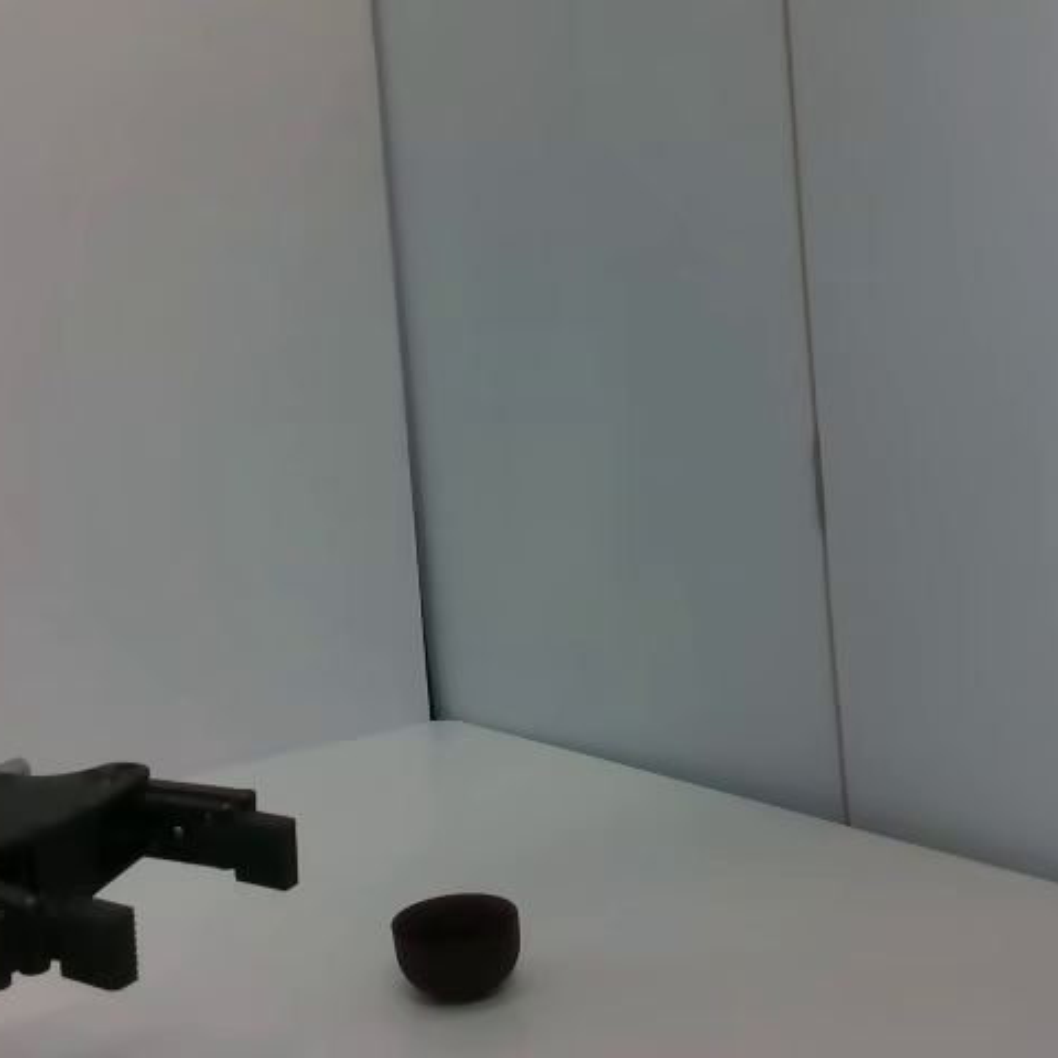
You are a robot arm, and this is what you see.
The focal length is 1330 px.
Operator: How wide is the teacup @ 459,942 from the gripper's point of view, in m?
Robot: That'd be about 0.048 m.
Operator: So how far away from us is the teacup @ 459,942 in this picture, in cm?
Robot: The depth is 51.3 cm.
